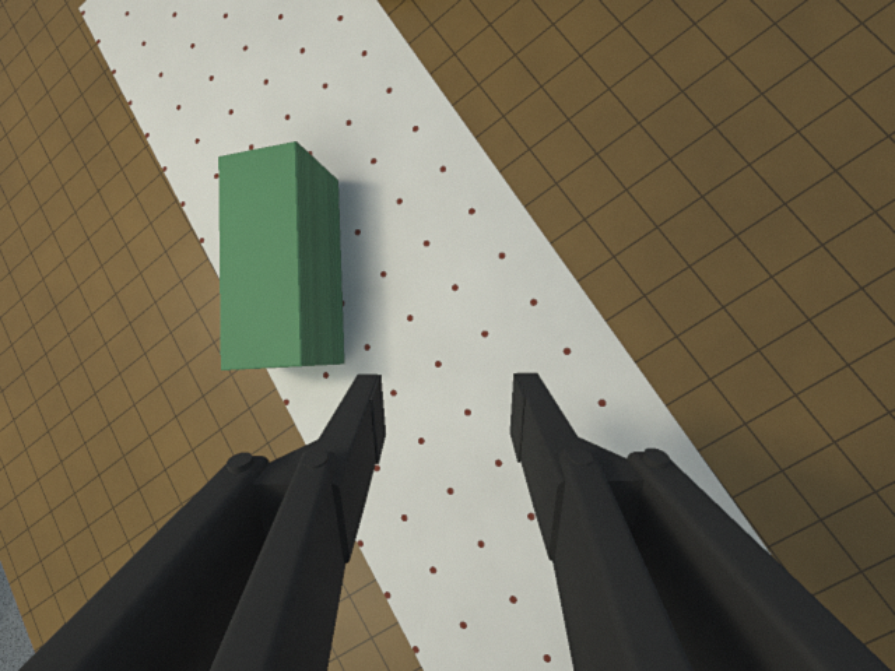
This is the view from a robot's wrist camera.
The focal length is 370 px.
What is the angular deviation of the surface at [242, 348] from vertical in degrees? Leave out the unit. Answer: 90
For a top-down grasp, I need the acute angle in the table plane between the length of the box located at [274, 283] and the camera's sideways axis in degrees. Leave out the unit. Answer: 87
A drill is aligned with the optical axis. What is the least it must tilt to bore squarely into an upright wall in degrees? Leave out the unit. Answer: 77
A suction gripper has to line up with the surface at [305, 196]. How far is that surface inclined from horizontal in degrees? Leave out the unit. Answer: 90
